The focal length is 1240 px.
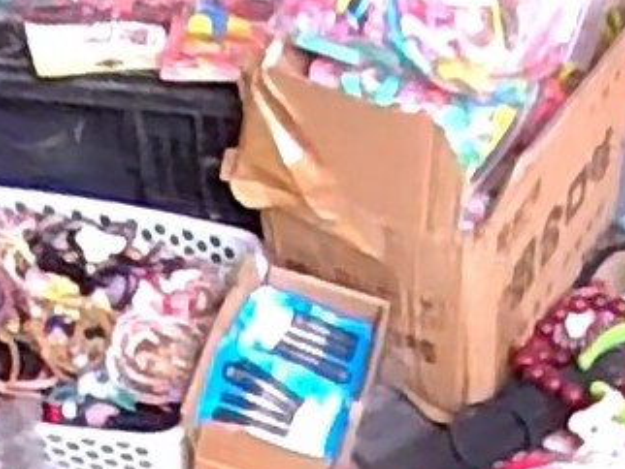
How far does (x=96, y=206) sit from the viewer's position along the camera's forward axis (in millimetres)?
912

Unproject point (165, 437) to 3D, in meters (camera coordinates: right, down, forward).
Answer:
(-0.086, 0.120, 0.740)

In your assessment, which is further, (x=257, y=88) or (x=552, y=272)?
(x=552, y=272)

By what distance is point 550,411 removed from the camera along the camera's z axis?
30.99 inches

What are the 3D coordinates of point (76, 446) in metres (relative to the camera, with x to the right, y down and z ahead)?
(-0.143, 0.129, 0.764)

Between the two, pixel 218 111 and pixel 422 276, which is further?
pixel 218 111

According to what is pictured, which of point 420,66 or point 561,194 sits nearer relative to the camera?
point 420,66

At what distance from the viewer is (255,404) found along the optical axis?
0.73 metres

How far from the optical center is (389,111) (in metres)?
0.71

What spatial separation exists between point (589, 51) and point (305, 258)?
220 mm

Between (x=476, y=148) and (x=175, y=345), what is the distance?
229mm

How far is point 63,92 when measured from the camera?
2.853ft

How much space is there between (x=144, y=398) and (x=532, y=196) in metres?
0.27

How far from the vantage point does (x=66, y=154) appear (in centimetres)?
90.2

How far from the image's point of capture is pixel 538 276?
856 mm

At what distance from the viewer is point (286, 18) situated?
2.417 feet

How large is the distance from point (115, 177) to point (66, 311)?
0.443ft

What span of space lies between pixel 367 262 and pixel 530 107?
136 mm

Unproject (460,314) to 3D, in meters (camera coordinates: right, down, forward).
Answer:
(0.092, 0.050, 0.763)

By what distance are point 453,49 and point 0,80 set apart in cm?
34.7

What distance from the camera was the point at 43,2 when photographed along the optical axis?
2.914 feet
